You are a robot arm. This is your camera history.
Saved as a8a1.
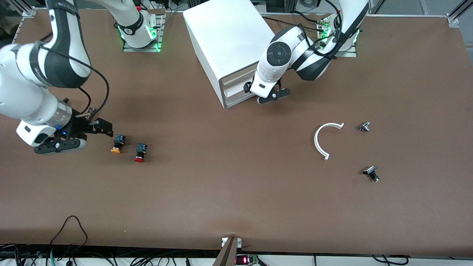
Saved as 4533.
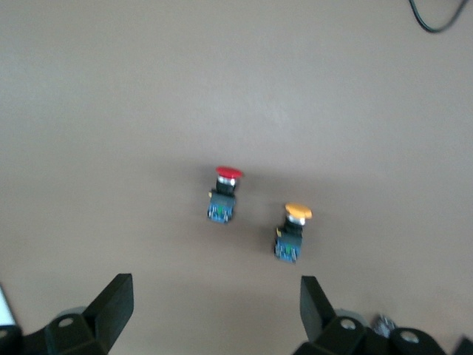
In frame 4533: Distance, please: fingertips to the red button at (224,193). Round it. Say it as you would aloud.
Twenty-six centimetres
